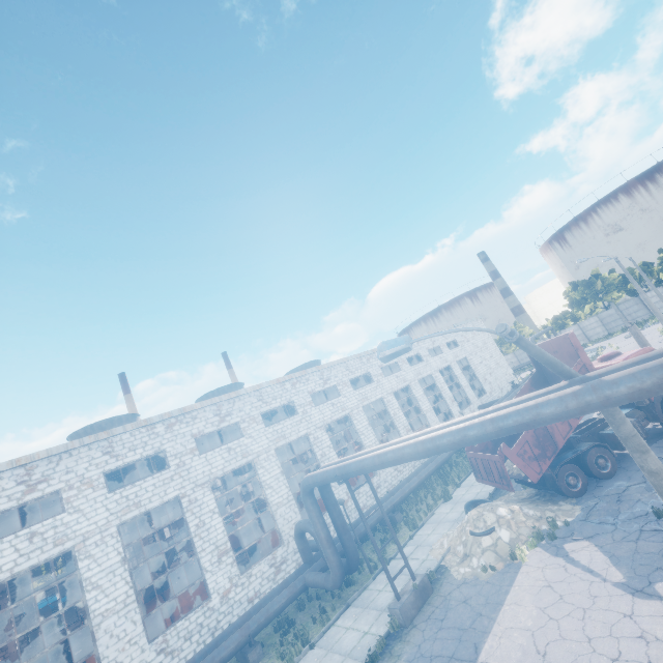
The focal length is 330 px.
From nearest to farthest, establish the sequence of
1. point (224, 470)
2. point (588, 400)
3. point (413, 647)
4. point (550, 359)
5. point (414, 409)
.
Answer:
1. point (588, 400)
2. point (550, 359)
3. point (413, 647)
4. point (224, 470)
5. point (414, 409)

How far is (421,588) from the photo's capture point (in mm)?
11672

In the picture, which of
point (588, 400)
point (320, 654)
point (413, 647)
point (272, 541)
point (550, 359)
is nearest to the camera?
point (588, 400)

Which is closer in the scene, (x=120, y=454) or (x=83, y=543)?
(x=83, y=543)

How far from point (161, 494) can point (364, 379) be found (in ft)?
136

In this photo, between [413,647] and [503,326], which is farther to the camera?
[413,647]

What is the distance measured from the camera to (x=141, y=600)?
26.1 meters

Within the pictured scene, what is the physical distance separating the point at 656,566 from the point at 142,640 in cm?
1902

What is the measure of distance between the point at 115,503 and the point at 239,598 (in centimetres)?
790

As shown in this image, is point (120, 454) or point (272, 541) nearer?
point (120, 454)

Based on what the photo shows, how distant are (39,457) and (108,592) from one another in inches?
261

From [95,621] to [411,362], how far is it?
139 feet

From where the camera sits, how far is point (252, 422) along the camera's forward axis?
21828mm

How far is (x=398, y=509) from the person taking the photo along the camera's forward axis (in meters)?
21.0

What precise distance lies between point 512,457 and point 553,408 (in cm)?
768

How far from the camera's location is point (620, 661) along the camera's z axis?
6.90 m

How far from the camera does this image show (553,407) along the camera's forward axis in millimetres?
6961

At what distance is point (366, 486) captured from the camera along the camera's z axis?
80.7 ft

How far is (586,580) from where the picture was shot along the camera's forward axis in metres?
9.26

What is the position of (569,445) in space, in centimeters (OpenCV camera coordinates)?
(1008, 485, 1405)

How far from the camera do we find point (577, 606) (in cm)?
861

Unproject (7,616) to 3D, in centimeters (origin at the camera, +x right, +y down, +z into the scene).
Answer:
(-2275, 2006, 2330)

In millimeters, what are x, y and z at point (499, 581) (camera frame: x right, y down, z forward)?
(5507, 8184, 10844)
